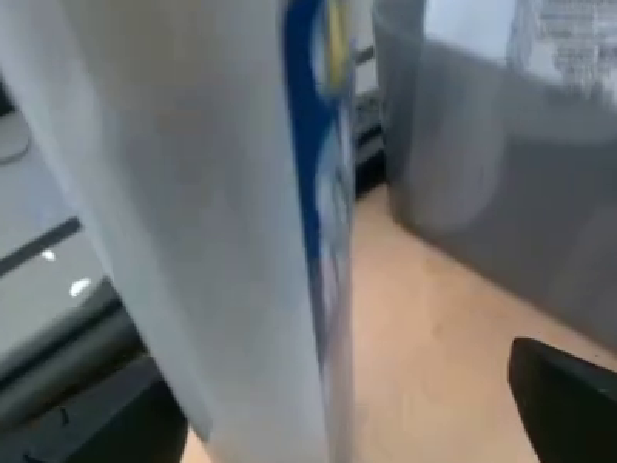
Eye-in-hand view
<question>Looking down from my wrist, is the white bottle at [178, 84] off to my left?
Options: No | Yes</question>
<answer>Yes</answer>
